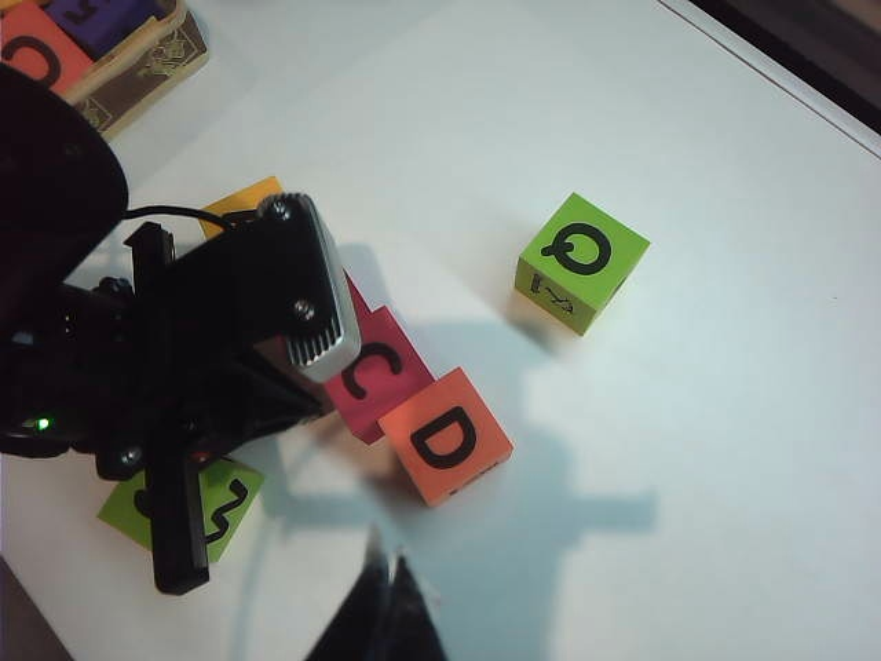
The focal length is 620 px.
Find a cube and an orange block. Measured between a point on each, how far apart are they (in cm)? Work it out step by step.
Cube: pixel (582, 255), depth ≈ 34.0 cm
Orange block: pixel (448, 439), depth ≈ 31.4 cm
Gap in the image plane ≈ 12.0 cm
Depth gap = 34.0 - 31.4 = 2.6 cm
Distance = sqrt(gap in the image plane^2 + depth gap^2) = sqrt(12.0^2 + 2.6^2) = 12.3 cm
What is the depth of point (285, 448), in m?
0.366
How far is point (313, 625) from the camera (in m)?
0.338
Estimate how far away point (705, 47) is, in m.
0.435
